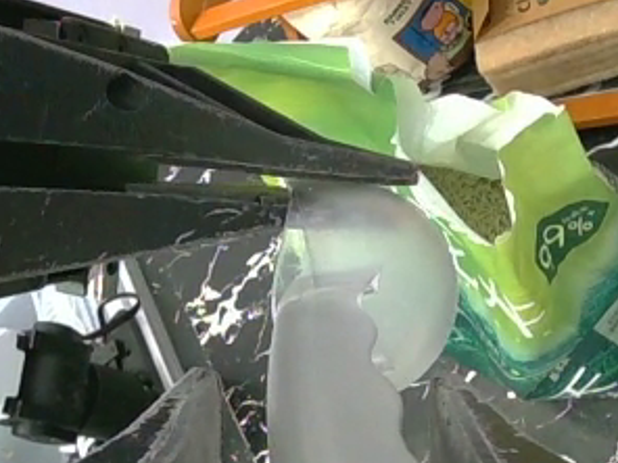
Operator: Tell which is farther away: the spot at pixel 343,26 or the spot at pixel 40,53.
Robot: My answer is the spot at pixel 343,26.
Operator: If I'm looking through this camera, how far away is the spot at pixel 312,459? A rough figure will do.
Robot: Somewhere near 0.13 m.
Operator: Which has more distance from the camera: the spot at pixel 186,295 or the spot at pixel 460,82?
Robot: It would be the spot at pixel 186,295.
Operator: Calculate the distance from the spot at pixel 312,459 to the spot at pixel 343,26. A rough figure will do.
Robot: roughly 0.45 m
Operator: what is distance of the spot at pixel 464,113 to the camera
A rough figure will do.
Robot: The camera is 0.32 m from the spot at pixel 464,113.
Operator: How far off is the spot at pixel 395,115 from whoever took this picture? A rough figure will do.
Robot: About 0.32 m.
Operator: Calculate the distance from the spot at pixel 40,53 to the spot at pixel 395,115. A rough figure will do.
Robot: About 0.18 m apart.
